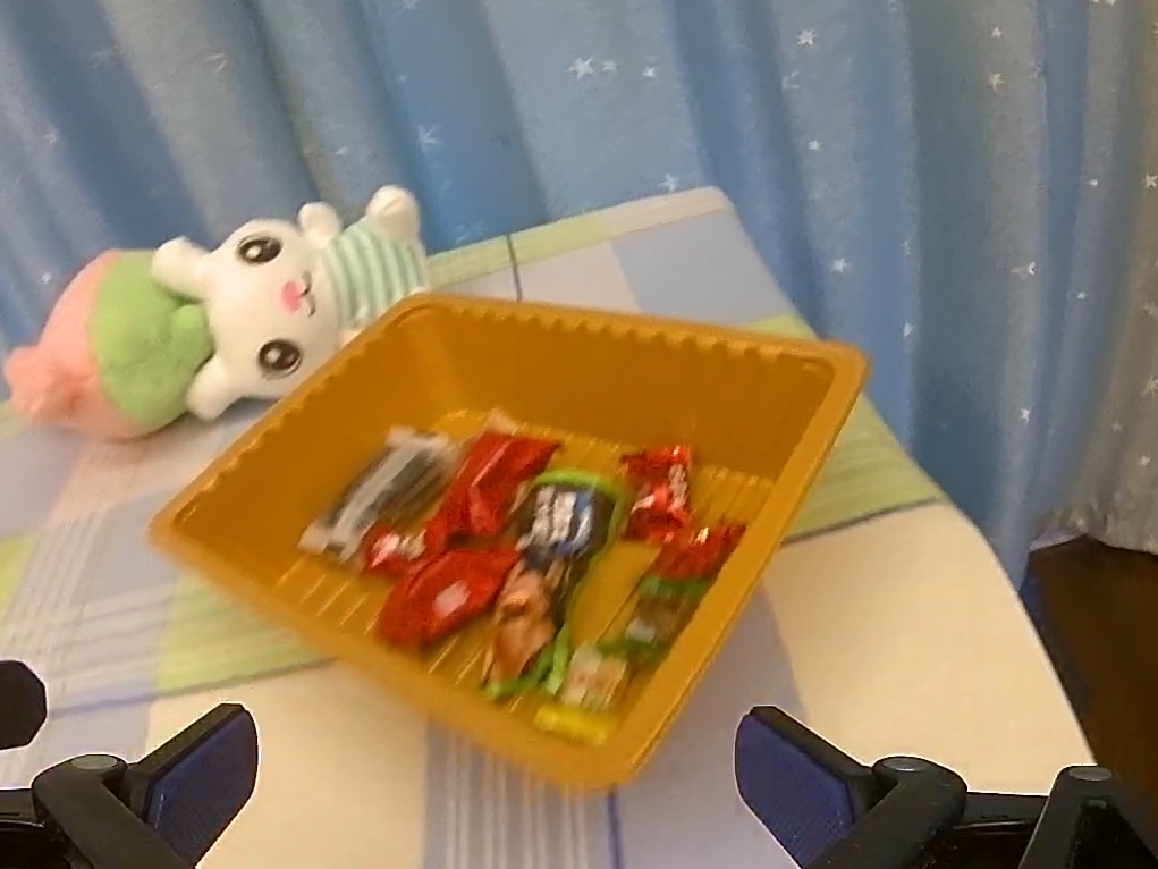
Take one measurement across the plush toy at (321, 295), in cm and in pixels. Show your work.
Real span: about 15.4 cm
Endpoints: (209, 325), (426, 267)
Span in the image = sqrt((426 - 209)^2 + (325 - 267)^2) = 225 px
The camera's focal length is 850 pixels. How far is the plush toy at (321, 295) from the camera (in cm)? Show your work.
Depth = focal length * real span / span in the image = 850 * 15.4 / 225 = 58.2 cm
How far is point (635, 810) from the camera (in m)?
0.289
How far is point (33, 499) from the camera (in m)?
0.600
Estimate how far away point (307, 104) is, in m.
0.653
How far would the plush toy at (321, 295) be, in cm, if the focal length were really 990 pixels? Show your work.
Depth = focal length * real span / span in the image = 990 * 15.4 / 225 = 67.8 cm
